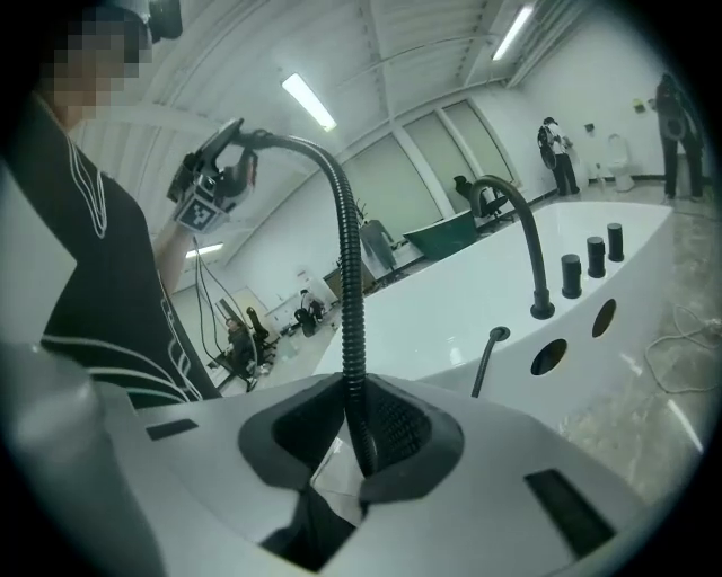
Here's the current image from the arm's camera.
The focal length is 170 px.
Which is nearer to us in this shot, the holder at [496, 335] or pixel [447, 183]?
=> That's the holder at [496, 335].
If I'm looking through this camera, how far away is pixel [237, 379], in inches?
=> It's roughly 117.0 in from the lens.
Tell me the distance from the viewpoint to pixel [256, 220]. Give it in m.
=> Roughly 3.381 m from the viewpoint.
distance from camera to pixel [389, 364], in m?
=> It's 0.428 m away.
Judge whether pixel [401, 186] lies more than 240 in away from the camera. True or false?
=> False
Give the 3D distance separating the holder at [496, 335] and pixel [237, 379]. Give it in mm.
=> 4335 mm or so.
